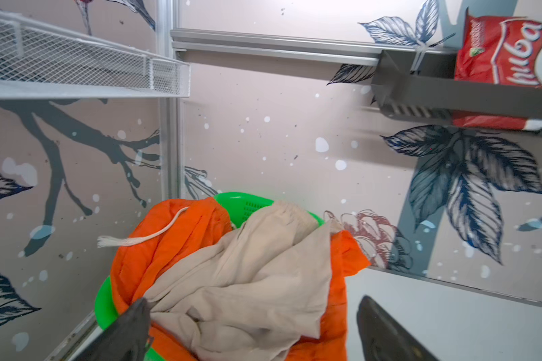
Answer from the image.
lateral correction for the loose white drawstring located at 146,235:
Left.
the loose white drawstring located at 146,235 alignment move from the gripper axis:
Left by 153 mm / down by 138 mm.
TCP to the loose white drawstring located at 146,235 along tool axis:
204 mm.
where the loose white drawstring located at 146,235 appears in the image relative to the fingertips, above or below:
Above.
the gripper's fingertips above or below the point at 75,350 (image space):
Above.
